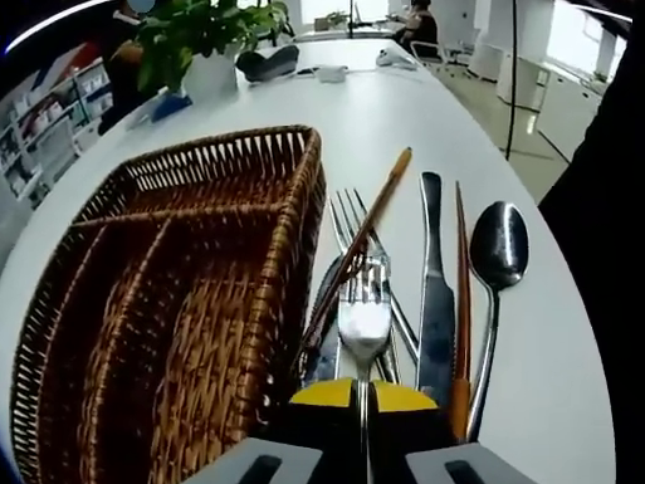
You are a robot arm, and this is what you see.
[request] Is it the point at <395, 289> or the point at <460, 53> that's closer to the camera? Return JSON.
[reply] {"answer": "point at <395, 289>"}
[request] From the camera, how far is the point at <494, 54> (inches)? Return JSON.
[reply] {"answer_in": 96.7}
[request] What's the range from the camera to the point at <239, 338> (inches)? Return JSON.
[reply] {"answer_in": 5.3}
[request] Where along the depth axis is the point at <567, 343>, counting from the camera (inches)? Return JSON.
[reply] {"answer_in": 4.0}
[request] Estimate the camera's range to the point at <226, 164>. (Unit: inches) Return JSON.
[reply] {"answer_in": 9.2}
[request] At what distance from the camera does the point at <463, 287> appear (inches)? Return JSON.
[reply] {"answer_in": 5.5}
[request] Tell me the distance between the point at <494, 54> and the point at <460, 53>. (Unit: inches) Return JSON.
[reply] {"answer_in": 31.0}
